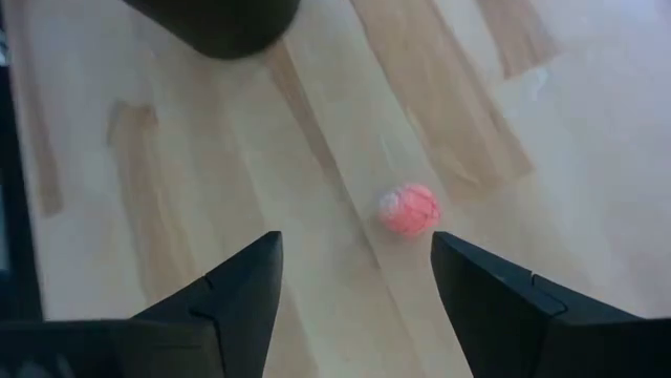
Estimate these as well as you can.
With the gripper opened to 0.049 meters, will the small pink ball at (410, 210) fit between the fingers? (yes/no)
yes
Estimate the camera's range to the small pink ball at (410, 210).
15.4 centimeters
